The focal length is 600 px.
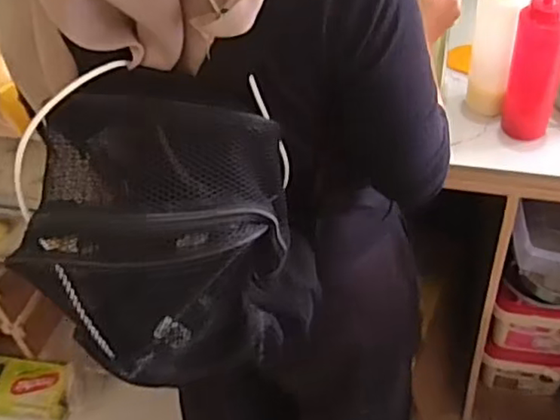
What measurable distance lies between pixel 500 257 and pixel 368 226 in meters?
0.279

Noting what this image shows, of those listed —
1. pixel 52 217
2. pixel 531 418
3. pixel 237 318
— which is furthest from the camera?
pixel 531 418

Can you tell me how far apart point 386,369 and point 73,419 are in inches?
33.43

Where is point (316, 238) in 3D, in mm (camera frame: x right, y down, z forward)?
(42, 28, 651)

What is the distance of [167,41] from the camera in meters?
0.482

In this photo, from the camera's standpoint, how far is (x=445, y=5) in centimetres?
75.6

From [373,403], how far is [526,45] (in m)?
0.536

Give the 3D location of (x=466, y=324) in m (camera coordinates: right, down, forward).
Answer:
(0.388, 0.233, 1.248)

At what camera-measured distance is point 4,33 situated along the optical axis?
573 mm

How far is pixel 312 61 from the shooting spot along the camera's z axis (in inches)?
18.83

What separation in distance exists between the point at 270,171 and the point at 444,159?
192 millimetres

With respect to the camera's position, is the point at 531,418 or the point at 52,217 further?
the point at 531,418

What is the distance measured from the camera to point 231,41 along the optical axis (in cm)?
48.1

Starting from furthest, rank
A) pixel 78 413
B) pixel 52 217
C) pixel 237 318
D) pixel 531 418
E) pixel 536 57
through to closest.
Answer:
pixel 78 413, pixel 531 418, pixel 536 57, pixel 237 318, pixel 52 217

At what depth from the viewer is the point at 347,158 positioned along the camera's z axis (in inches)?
23.02

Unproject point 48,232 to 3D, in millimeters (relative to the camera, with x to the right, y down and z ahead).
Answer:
(-179, 14, 533)

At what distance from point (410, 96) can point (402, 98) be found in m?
0.013

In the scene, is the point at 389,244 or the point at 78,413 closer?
the point at 389,244

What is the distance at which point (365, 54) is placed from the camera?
0.461 metres

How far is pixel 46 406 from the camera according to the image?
4.848ft

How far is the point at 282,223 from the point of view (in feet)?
1.834

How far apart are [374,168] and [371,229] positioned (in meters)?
0.163
